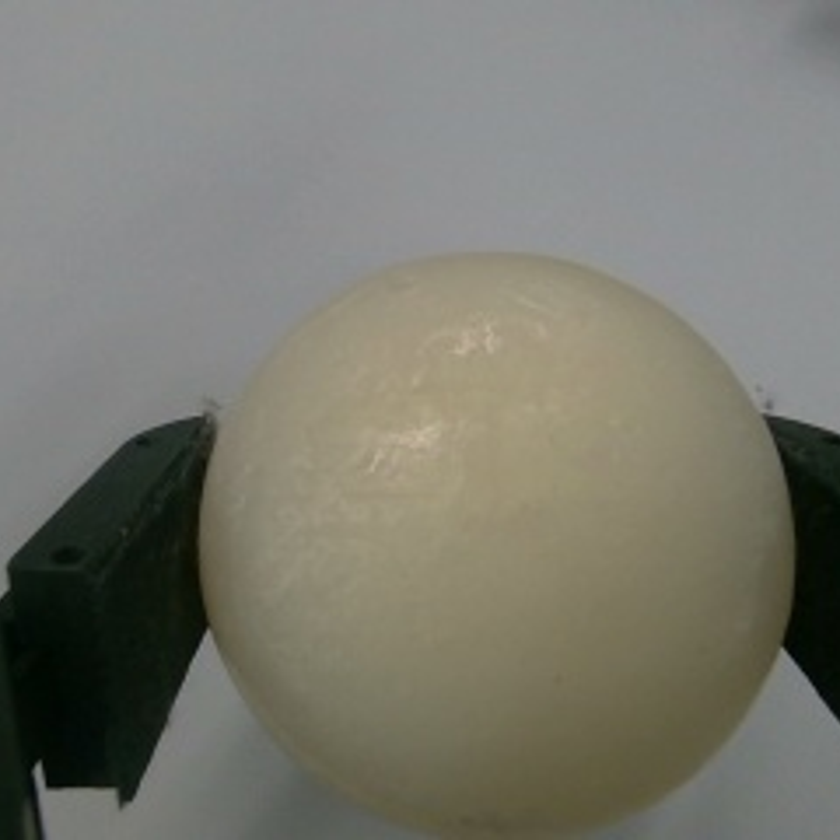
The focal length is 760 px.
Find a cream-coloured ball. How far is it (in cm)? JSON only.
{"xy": [498, 551], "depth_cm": 7.1}
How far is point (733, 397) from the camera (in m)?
0.08
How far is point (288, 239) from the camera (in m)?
0.19
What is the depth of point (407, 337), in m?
0.08
